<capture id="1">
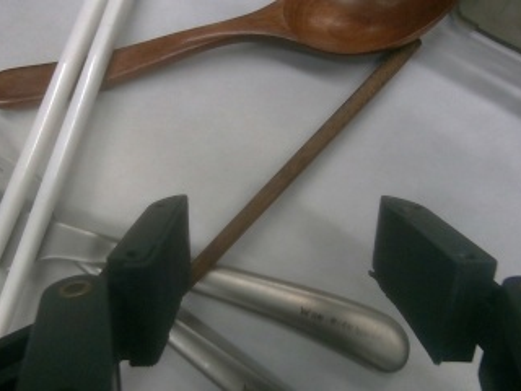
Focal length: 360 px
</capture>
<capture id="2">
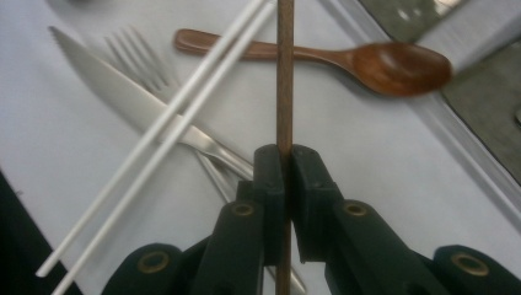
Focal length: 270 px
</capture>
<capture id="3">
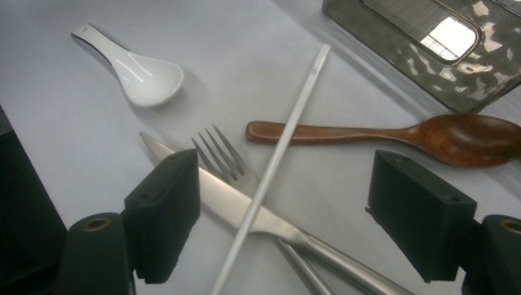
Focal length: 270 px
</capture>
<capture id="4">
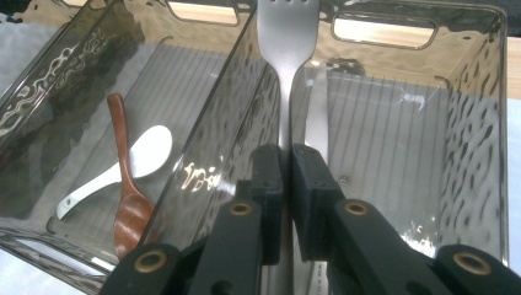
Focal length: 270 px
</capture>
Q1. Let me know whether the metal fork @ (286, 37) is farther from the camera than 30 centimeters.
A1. no

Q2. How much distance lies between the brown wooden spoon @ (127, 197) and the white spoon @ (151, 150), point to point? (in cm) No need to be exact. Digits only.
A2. 5

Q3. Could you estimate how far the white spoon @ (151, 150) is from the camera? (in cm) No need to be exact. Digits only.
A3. 25

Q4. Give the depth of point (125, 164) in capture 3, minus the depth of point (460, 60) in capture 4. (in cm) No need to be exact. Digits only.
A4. -4

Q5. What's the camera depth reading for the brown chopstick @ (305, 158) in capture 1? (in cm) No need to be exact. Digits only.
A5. 13

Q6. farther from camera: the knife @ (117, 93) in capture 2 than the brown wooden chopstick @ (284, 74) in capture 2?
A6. yes

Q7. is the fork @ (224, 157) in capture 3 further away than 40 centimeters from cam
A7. no

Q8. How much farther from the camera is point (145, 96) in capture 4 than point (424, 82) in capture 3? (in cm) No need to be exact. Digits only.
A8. 11

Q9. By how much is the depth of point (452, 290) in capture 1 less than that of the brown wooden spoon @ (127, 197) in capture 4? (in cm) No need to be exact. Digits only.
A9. 17

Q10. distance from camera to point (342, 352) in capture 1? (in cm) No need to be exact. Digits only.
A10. 12

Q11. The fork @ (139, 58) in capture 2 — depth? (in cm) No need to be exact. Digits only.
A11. 18

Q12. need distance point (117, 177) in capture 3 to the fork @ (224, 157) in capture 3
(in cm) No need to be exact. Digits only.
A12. 8

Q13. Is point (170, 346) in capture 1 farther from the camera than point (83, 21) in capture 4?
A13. no

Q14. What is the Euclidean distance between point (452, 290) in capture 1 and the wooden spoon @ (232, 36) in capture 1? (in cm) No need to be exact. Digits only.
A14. 11

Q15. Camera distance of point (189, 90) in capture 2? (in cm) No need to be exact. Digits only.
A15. 17

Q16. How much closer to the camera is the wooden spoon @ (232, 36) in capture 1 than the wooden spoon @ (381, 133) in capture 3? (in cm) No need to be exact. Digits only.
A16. 5

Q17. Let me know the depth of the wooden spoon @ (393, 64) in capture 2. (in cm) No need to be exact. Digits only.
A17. 17

